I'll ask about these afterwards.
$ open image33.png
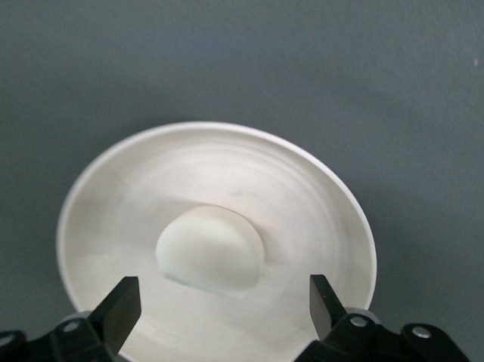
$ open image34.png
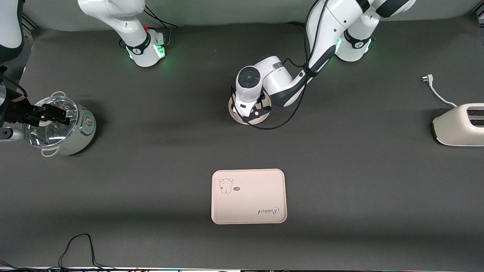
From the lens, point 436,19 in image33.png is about 15 cm away.
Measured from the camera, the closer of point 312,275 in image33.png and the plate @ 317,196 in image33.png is point 312,275 in image33.png.
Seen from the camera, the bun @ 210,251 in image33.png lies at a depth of 19 cm.
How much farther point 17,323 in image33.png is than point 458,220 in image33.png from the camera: 6 cm.
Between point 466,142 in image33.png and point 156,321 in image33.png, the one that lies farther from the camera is point 156,321 in image33.png.
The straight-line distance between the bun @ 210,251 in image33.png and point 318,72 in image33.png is 13 cm.
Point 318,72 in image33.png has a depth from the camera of 17 cm.
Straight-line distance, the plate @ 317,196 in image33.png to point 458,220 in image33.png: 10 cm.
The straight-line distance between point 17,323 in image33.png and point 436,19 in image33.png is 38 cm.
